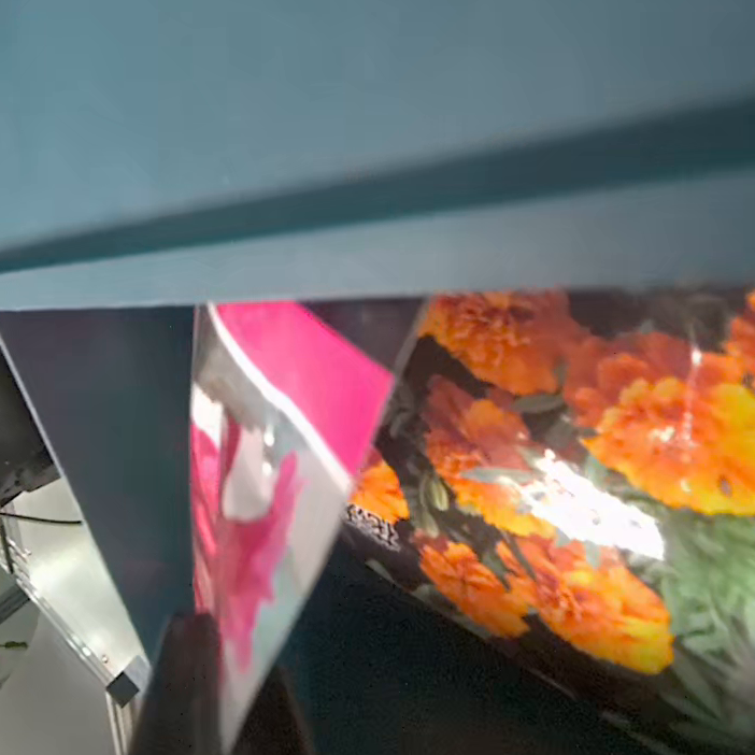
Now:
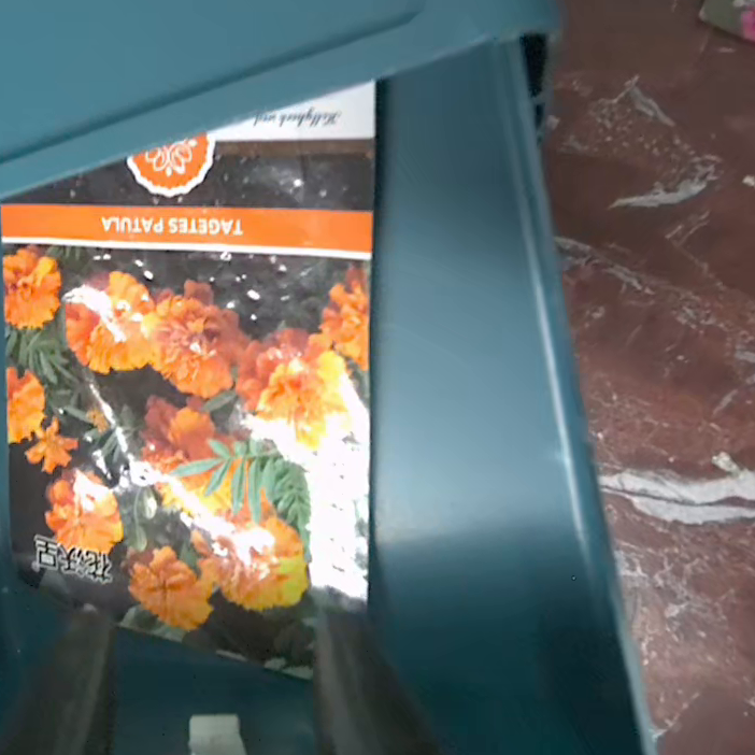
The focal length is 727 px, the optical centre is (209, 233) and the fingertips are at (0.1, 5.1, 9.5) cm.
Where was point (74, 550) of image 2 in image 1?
[354, 506]
